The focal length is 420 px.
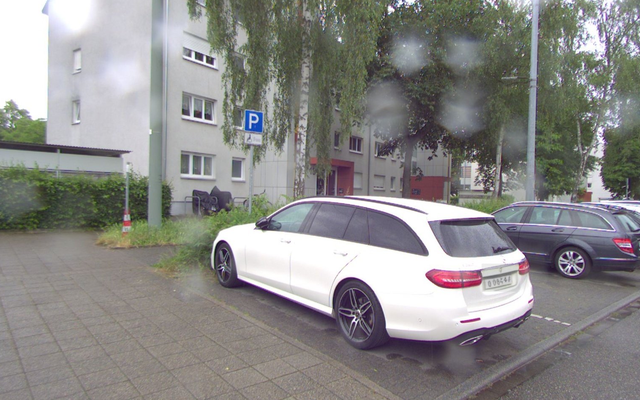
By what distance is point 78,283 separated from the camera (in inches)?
240

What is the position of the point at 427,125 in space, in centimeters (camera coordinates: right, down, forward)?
(598, -397, 2310)

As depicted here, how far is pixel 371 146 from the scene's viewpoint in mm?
33906

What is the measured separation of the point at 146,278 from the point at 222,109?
6505 millimetres

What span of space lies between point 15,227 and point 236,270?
859cm

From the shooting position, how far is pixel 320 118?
13.5m

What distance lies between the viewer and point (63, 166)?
42.7 feet

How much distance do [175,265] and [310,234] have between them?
331cm

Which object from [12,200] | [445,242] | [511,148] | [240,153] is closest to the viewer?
[445,242]

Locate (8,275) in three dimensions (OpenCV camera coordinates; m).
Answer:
(-4.65, 1.09, 6.37)

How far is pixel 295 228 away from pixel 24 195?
9.79 meters

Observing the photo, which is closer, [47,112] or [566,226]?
[566,226]

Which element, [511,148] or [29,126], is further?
[29,126]

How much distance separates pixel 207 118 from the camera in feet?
73.4

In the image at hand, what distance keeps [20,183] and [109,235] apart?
12.0ft

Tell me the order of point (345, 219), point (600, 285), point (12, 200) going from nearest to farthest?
point (345, 219)
point (600, 285)
point (12, 200)

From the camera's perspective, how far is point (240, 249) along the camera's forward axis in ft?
20.1

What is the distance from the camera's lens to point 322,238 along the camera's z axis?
4.80 metres

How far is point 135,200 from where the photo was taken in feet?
43.7

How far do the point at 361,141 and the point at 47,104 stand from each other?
2071 cm

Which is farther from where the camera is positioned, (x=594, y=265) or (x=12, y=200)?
(x=12, y=200)

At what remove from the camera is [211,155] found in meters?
21.0

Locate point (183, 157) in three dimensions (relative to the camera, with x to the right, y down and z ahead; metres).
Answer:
(-6.51, -1.93, 20.23)
